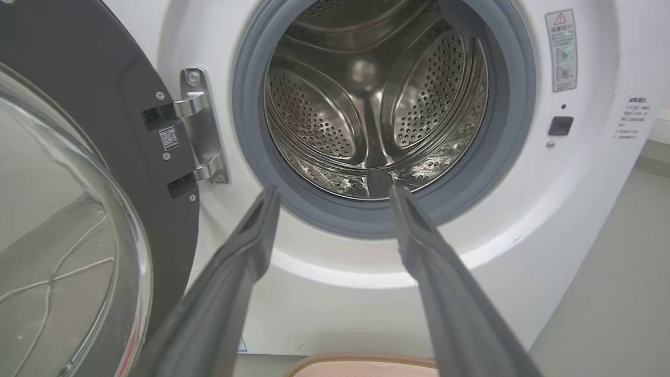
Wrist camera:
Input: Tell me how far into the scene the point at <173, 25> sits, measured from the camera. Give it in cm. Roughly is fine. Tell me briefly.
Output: Roughly 27 cm from the viewpoint.
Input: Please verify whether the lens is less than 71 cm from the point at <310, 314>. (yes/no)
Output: Yes.
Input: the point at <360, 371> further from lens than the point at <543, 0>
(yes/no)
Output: Yes.
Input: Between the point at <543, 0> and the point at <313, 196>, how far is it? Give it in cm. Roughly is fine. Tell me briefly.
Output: Approximately 34 cm.
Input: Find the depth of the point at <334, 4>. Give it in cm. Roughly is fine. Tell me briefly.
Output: The camera is 56 cm from the point at <334, 4>.
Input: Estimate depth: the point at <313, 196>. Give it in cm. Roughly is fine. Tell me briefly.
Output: Somewhere near 42 cm.
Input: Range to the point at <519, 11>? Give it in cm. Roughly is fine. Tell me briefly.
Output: About 26 cm.
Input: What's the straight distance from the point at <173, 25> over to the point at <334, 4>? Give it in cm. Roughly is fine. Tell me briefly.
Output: Somewhere around 40 cm.
